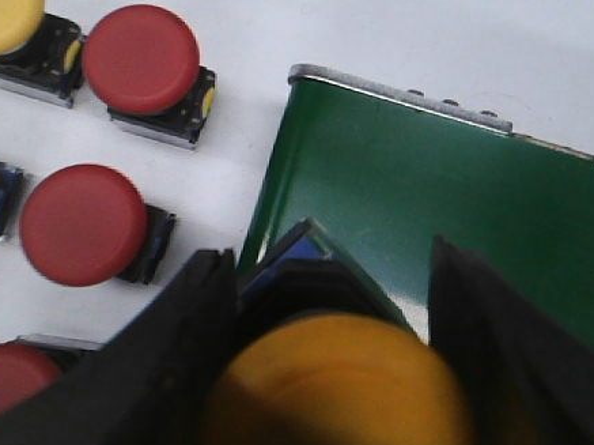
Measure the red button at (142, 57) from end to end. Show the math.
True size: about 3.8 cm
Edges: (101, 99), (181, 19)
Size in the image = sqrt((181 - 101)^2 + (99 - 19)^2) = 113 px
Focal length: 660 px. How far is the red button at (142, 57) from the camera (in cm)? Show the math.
Depth = focal length * true size / size in the image = 660 * 3.8 / 113 = 22.2 cm
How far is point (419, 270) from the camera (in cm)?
22.5
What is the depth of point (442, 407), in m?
0.094
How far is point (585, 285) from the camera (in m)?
0.229
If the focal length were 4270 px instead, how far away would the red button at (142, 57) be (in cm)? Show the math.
Depth = focal length * true size / size in the image = 4270 * 3.8 / 113 = 143.6 cm
